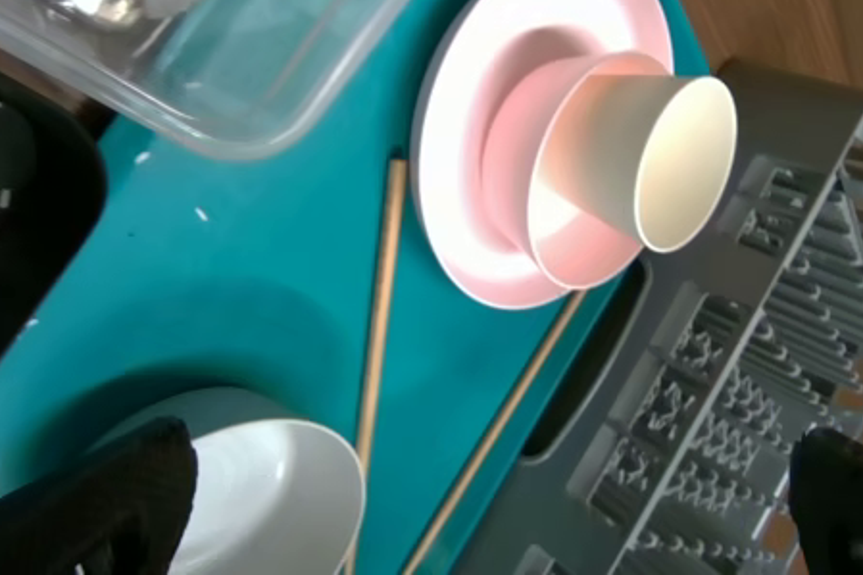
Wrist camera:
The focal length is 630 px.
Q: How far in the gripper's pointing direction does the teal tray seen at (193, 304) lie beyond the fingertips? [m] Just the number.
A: 0.130
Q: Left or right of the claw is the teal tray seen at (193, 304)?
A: left
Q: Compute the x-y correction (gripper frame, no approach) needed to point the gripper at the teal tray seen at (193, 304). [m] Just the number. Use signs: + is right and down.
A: -0.115, 0.058
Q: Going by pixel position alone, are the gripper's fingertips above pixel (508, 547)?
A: yes
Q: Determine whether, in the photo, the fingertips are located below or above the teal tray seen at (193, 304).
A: below
